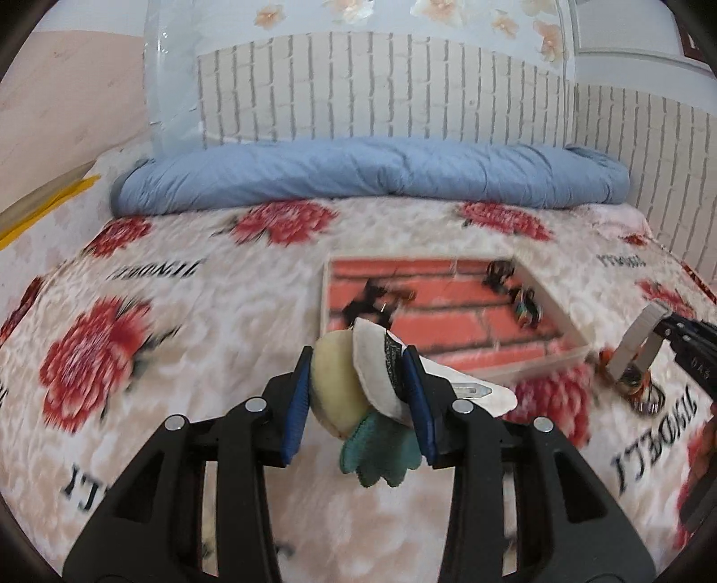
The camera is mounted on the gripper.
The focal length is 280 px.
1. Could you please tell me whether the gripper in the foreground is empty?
No, it is holding something between its fingers.
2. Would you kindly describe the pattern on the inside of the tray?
The inside of the tray has a reddish brick-like pattern with pale lines.
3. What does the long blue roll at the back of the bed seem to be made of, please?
Soft fabric
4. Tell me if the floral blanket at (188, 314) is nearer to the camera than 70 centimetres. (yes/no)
Yes
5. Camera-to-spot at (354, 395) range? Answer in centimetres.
~9.5 centimetres
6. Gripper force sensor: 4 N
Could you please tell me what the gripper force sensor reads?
The gripper force sensor reads 4 N.
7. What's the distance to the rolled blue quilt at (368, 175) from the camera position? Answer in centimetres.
~71.6 centimetres
